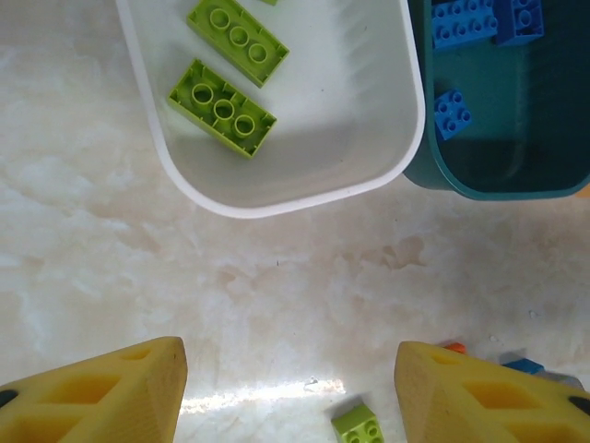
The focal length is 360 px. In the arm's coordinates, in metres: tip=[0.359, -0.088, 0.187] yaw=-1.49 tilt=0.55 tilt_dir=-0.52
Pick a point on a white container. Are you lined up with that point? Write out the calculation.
White container: at (345, 97)
Where the gripper would land: (211, 270)
Error right in the picture ≈ 0.098 m
Error up in the picture ≈ 0.131 m
Picture right, in the arm's axes = (cos(yaw), sin(yaw)) = (cos(-1.49), sin(-1.49)) = (0.081, -0.997)
Picture up, in the arm's axes = (-sin(yaw), cos(yaw)) = (0.997, 0.081)
Move = error right × picture right + error up × picture up = 0.098 × (0.081, -0.997) + 0.131 × (0.997, 0.081) = (0.139, -0.087) m
New position = tip + move = (0.359, -0.088) + (0.139, -0.087) = (0.498, -0.175) m
Distance to move = √(0.139² + (-0.087)²) = 0.164 m
Lined up (within 0.02 m)? 0.164 ≥ 0.02, so no
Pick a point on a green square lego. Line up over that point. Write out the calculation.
Green square lego: at (357, 426)
Where the gripper would land: (211, 270)
Error right in the picture ≈ 0.107 m
Error up in the picture ≈ -0.122 m
Picture right, in the arm's axes = (cos(yaw), sin(yaw)) = (cos(-1.49), sin(-1.49)) = (0.081, -0.997)
Picture up, in the arm's axes = (-sin(yaw), cos(yaw)) = (0.997, 0.081)
Move = error right × picture right + error up × picture up = 0.107 × (0.081, -0.997) + (-0.122) × (0.997, 0.081) = (-0.113, -0.117) m
New position = tip + move = (0.359, -0.088) + (-0.113, -0.117) = (0.246, -0.205) m
Distance to move = √((-0.113)² + (-0.117)²) = 0.163 m
Lined up before the move (within 0.02 m)? 0.163 ≥ 0.02, so no
